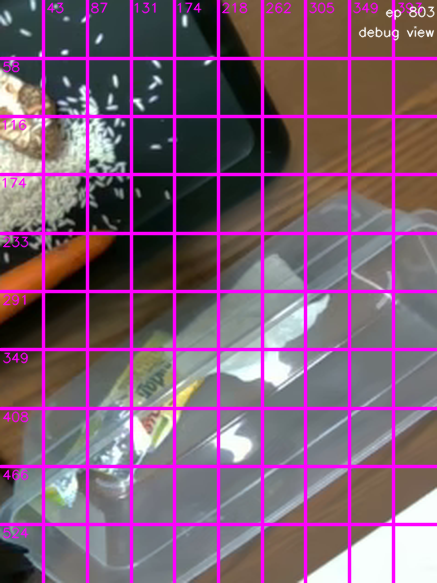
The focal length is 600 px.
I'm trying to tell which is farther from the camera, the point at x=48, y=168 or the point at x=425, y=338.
point at x=425, y=338
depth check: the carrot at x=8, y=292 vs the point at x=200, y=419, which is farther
point at x=200, y=419
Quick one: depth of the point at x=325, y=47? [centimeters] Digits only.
38.3
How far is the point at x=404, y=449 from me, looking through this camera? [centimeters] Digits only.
56.2
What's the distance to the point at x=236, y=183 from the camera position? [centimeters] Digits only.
39.5
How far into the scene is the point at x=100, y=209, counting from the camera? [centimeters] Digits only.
38.8
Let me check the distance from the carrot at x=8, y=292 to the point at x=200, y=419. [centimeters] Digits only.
18.6
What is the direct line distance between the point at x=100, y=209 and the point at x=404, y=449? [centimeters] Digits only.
36.3
